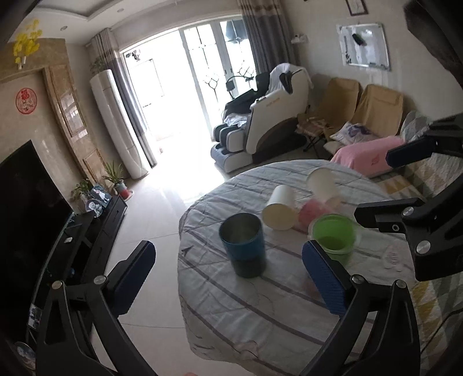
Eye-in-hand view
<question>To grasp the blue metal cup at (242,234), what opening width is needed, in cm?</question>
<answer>That'd be about 5.8 centimetres.</answer>
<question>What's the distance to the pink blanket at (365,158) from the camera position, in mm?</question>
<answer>Its depth is about 749 millimetres.</answer>
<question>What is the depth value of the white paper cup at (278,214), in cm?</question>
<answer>34.1 centimetres from the camera.</answer>
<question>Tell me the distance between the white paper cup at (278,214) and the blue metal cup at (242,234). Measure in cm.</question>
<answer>Around 9.6 centimetres.</answer>
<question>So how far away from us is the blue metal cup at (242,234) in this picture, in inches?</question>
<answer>Close to 11.4 inches.</answer>
